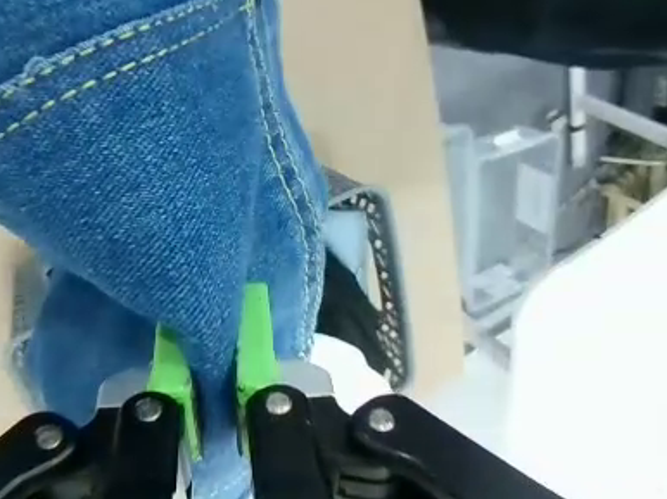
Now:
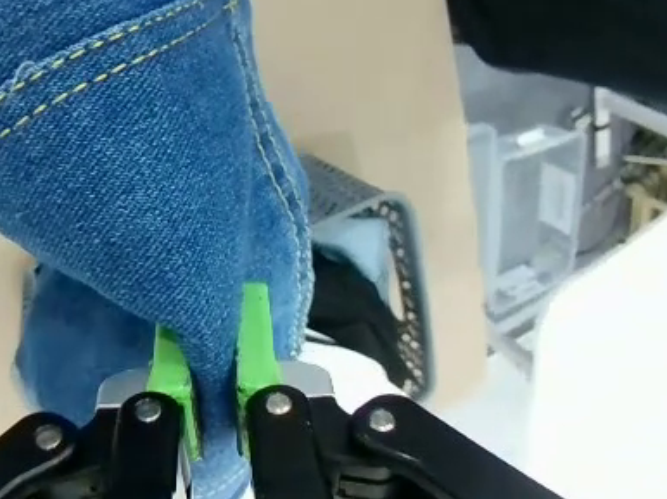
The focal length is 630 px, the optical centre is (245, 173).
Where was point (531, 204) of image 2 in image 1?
[508, 204]
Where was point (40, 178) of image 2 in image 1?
moved
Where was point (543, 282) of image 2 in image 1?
[520, 280]
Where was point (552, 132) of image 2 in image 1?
[528, 133]
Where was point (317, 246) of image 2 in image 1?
hidden
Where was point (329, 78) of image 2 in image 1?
[310, 77]
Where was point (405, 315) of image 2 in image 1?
[383, 305]
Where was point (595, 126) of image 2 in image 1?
[571, 127]
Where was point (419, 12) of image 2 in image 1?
[396, 15]
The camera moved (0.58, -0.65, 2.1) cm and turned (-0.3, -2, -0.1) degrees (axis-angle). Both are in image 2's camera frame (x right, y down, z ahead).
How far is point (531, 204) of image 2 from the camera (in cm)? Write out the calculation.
Match in image 1: (508, 204)
Lens distortion: too large to triangulate
Estimated depth ≈ 189.7 cm
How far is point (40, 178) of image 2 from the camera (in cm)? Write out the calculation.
Match in image 1: it moved, so can't triangulate
Estimated depth ≈ 10.8 cm
